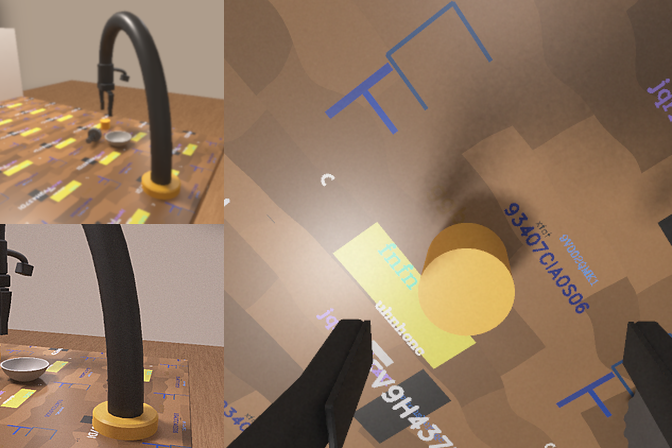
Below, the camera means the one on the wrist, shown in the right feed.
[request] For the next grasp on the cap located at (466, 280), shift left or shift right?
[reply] left
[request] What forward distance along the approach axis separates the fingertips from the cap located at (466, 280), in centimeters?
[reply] roughly 3.4 centimeters
